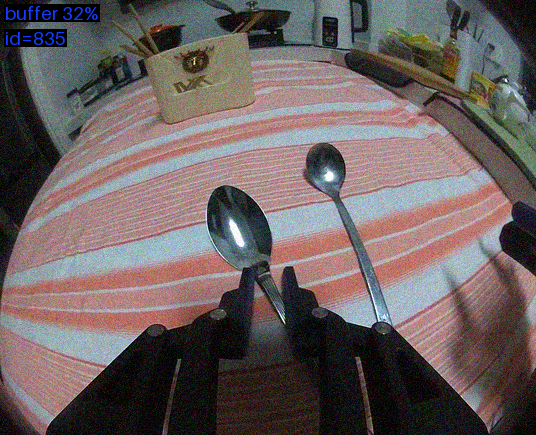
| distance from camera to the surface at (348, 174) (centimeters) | 18 |
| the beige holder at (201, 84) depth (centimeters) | 25 |
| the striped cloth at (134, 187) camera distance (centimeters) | 19 |
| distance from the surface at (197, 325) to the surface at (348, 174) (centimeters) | 17 |
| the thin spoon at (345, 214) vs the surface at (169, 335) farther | thin spoon at (345, 214) |
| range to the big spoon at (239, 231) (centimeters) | 13 |
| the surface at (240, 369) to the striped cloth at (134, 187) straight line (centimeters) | 21 |
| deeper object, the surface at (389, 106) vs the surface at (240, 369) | surface at (389, 106) |
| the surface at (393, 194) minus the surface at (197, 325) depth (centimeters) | 9 |
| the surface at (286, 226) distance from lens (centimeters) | 15 |
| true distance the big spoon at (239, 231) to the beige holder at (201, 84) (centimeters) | 25 |
